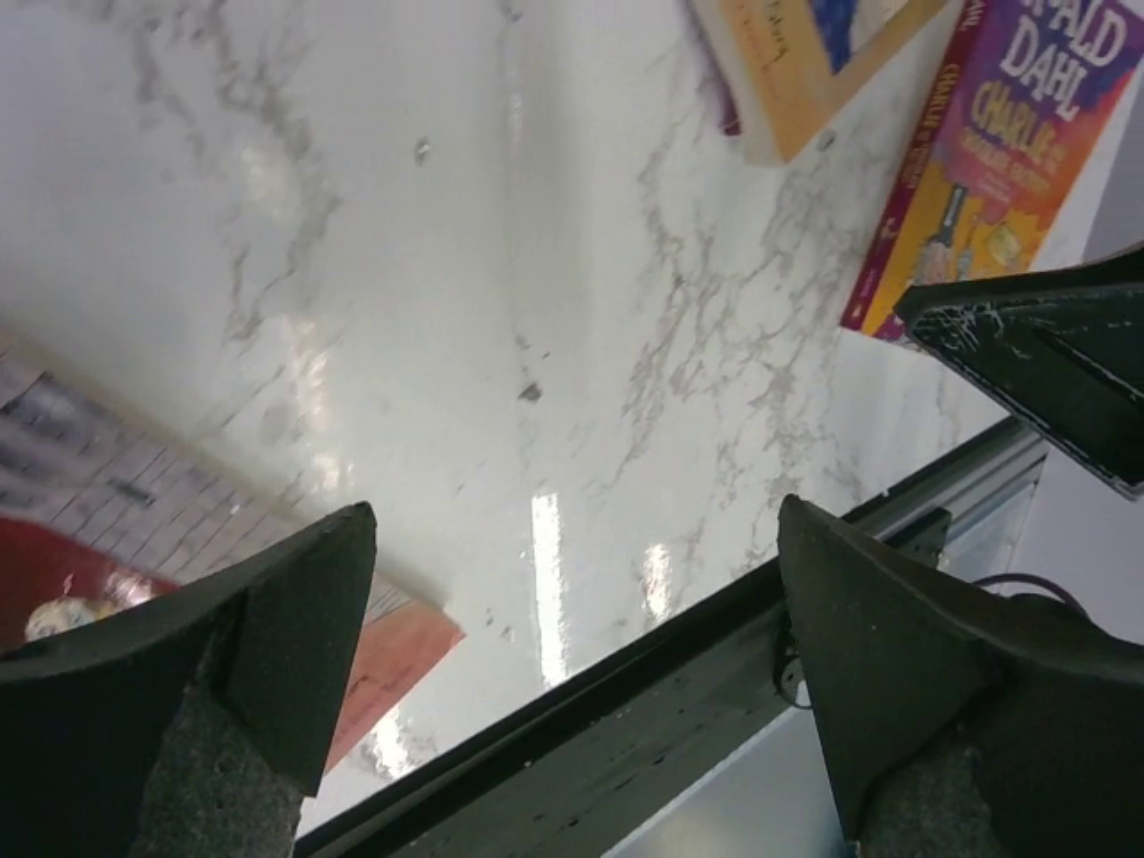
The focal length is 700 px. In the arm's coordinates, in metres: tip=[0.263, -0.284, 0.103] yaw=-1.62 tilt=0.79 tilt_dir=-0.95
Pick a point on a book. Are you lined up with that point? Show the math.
Book: at (1034, 72)
Spot straight below the gripper: (391, 395)
Offset right in the image ~ 0.338 m
Offset up in the image ~ 0.097 m
Image right, in the arm's axes = (cos(yaw), sin(yaw)) = (cos(-1.62), sin(-1.62)) = (-0.049, -0.999)
Image up, in the arm's axes = (-sin(yaw), cos(yaw)) = (0.999, -0.049)
Move = offset right * image right + offset up * image up = 0.338 * (-0.049, -0.999) + 0.097 * (0.999, -0.049) = (0.080, -0.342) m
Goal = tip + move = (0.263, -0.284) + (0.080, -0.342) = (0.343, -0.626) m
Distance to move = sqrt(0.080**2 + (-0.342)**2) = 0.351 m
Lined up (within 0.02 m)? 0.351 >= 0.02, so no
